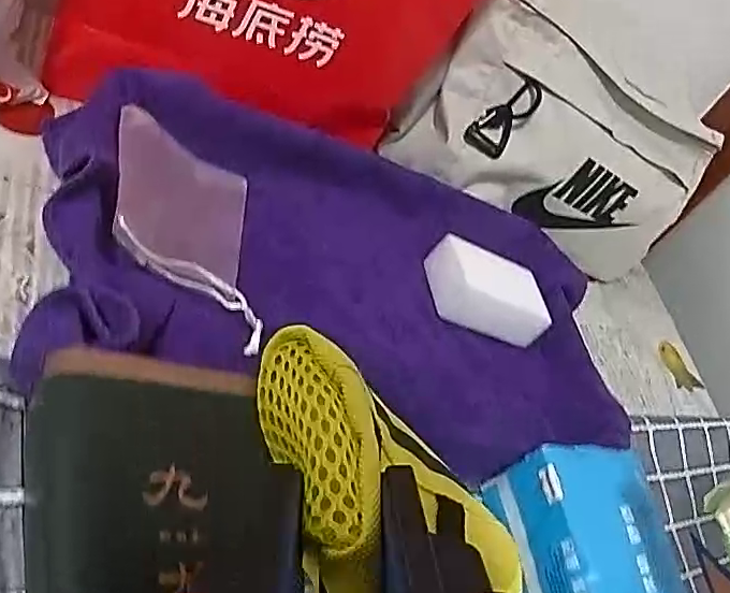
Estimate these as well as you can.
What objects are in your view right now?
I can see a purple cloth, a drawstring pouch, a white block, a yellow shoe, a dark green book or box, a blue box, a red bag and a Nike bag.
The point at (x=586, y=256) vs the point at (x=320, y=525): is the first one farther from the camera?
Yes.
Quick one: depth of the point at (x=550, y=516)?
About 30.4 cm.
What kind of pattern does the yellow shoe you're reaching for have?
A mesh of small holes
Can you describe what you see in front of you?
My gripper is at a yellow shoe beside a purple cloth that has a small drawstring pouch and a white block on it, with a dark box-like item, a blue box and two bags around it.
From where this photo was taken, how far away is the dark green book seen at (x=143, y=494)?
About 18.4 cm.
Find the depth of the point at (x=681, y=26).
About 61.6 cm.
